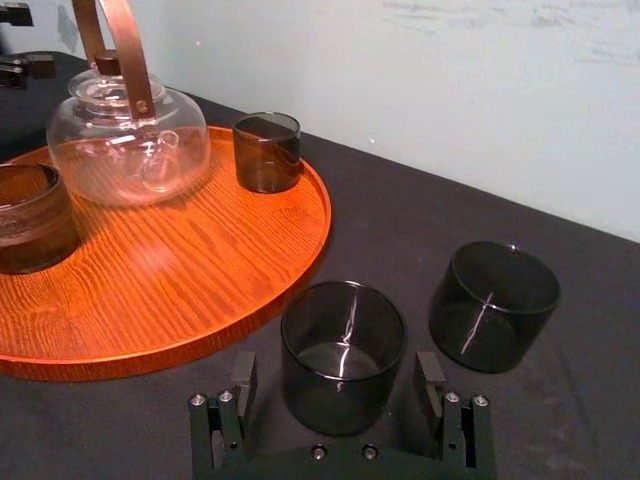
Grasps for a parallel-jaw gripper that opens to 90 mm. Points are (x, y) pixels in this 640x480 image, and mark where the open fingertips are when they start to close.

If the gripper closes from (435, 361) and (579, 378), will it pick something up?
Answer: No

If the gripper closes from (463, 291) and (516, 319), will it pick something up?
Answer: No

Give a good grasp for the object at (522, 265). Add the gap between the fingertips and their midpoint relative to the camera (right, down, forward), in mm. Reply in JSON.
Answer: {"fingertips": [[428, 275], [559, 337]], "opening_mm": 87, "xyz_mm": [109, 38, 256]}

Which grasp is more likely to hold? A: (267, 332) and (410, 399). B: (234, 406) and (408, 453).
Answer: A

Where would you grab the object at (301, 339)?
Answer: [[262, 344], [417, 372]]

